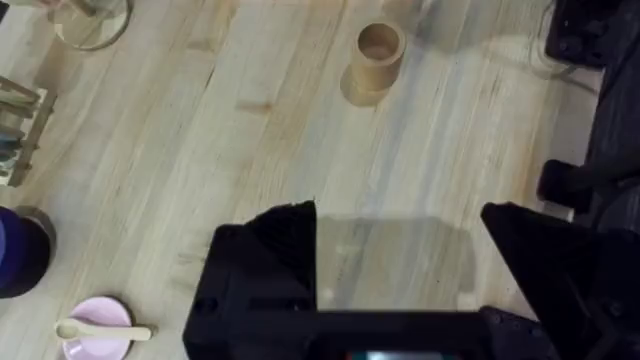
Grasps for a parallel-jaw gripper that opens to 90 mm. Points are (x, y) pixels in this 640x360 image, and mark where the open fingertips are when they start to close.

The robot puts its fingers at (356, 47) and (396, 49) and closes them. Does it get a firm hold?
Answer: No

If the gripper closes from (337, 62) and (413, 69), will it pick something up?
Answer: Yes

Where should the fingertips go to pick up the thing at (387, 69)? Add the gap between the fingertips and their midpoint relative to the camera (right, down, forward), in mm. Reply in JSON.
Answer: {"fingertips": [[343, 51], [410, 59]], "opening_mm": 77, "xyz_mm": [68, -146, 414]}

